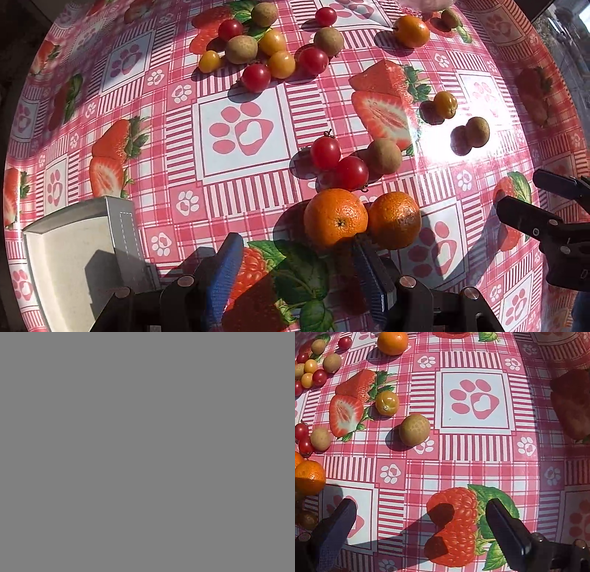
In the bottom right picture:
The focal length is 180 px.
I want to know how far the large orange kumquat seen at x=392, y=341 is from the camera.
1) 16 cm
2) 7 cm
1) 16 cm
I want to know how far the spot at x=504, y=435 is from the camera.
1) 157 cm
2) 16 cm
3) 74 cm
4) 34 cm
2) 16 cm
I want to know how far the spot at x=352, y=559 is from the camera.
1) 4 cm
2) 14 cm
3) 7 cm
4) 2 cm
2) 14 cm
